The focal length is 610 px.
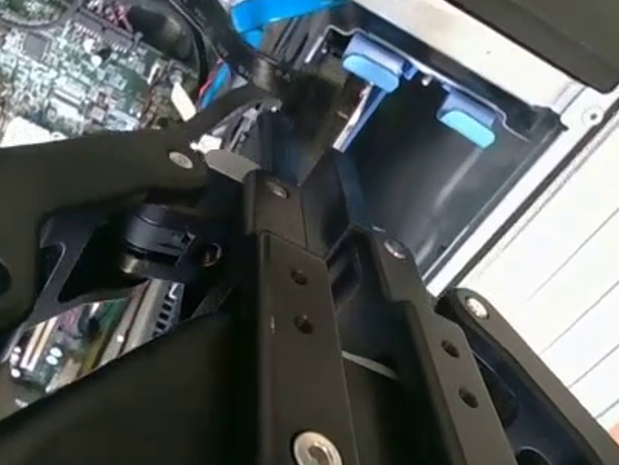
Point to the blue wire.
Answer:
(288,5)

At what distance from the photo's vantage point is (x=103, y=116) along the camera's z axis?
32.3cm

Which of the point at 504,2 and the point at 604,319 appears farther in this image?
the point at 604,319

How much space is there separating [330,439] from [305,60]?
4.94 inches

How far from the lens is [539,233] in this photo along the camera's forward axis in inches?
14.77

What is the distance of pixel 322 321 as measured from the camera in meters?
0.09

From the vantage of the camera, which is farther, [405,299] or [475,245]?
[475,245]

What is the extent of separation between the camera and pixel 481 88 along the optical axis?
171 mm

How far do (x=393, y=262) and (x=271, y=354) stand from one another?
4.9 centimetres

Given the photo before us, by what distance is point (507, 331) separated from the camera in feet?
0.39

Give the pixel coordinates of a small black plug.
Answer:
[262,79]

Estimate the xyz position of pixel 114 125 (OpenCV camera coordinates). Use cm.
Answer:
(-10.8, -5.9, 32.8)

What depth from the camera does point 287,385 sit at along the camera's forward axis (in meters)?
0.07

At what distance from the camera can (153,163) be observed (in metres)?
0.10

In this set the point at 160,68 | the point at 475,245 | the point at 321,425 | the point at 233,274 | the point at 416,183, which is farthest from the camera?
the point at 160,68

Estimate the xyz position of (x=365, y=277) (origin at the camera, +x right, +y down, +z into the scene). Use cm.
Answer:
(1.1, 0.8, 11.8)

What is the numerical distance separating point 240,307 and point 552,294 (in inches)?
13.86

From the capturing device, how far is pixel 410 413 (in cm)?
8.9

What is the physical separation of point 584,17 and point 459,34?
0.095 ft
